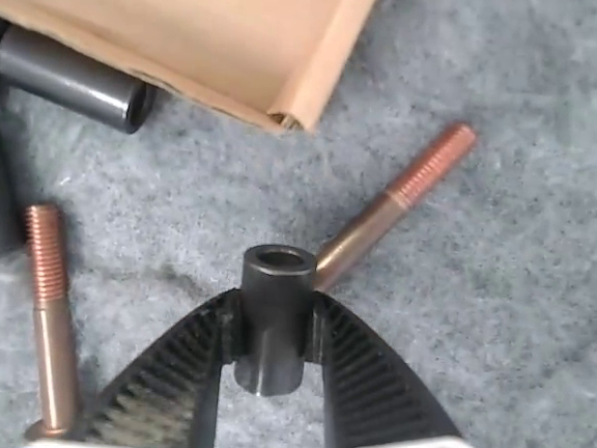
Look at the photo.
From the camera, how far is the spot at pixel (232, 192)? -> The z-distance from the camera to the spot at pixel (232, 192) is 14.2 centimetres.
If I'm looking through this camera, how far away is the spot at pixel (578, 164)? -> From the viewpoint of this photo, the spot at pixel (578, 164) is 14.1 centimetres away.
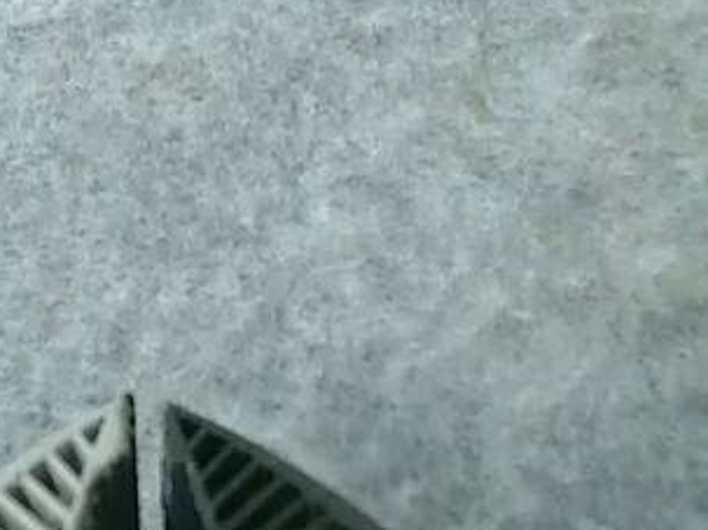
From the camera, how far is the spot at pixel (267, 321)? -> The z-distance from the camera to the spot at pixel (267, 321) is 16.8 centimetres.
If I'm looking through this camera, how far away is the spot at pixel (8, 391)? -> From the viewpoint of this photo, the spot at pixel (8, 391) is 16.6 centimetres away.
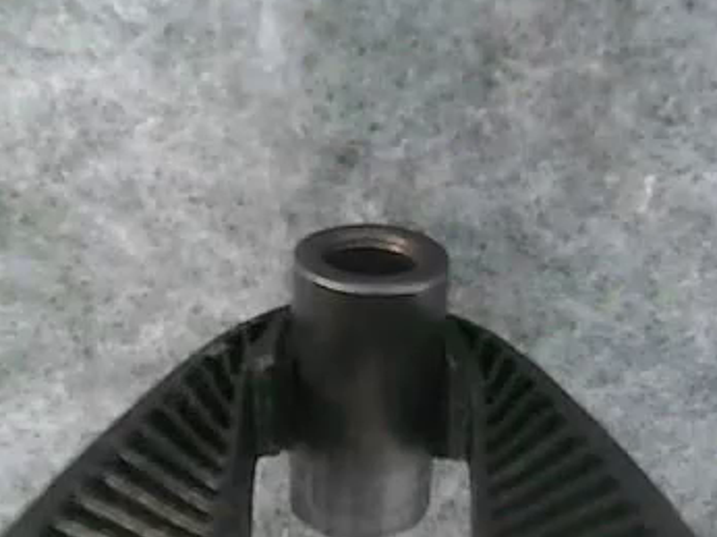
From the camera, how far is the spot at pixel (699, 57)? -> The z-distance from the camera to the spot at pixel (699, 57) is 11.5 centimetres.
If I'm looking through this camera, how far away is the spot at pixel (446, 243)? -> From the viewpoint of this photo, the spot at pixel (446, 243) is 12.7 centimetres away.
